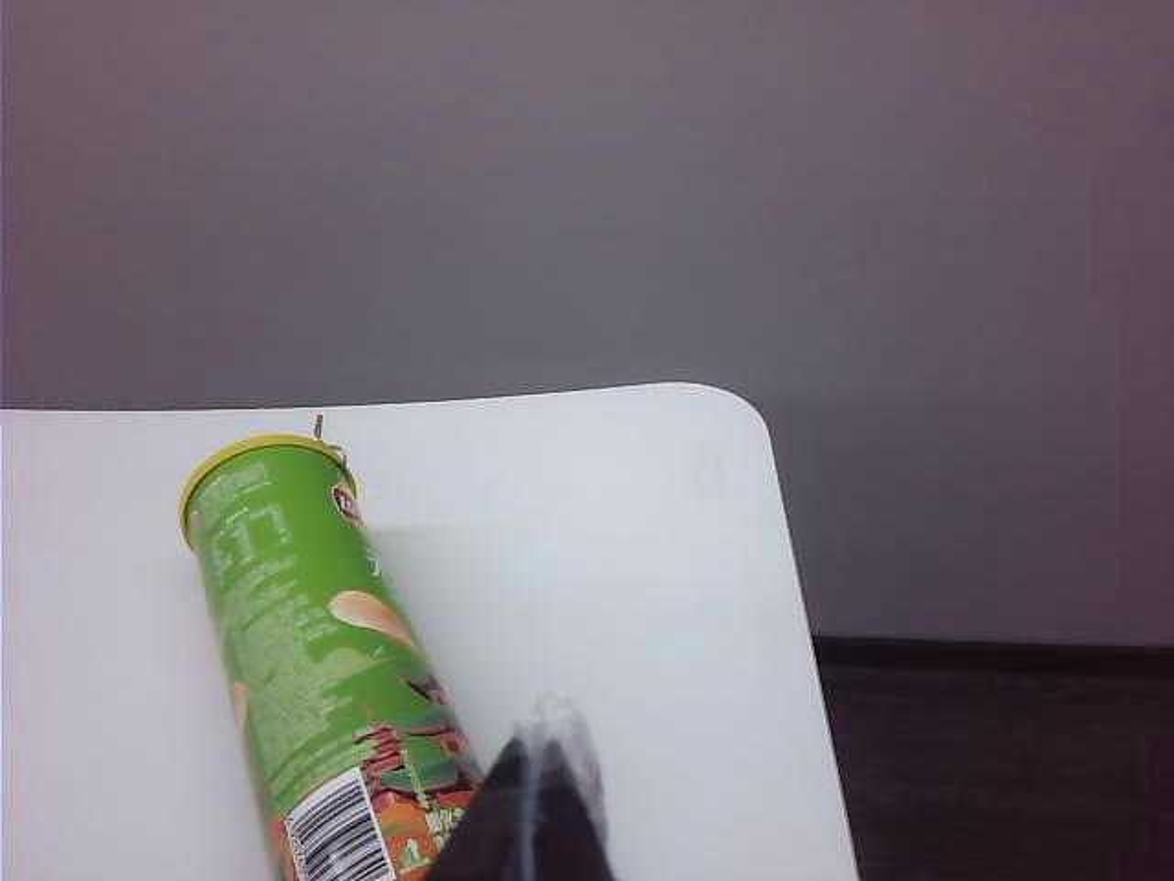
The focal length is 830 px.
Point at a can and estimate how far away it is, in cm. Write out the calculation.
Location: (314, 643)
Edge pixels: (230, 685), (415, 635)
Apparent size = √((415 − 230)² + (685 − 635)²) = 192 px
Physical size ≈ 6.1 cm
Depth = focal length × physical size / apparent size = 830 × 6.1 / 192 = 26.4 cm
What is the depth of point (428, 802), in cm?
22.9
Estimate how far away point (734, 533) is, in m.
0.395
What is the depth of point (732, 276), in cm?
78.0
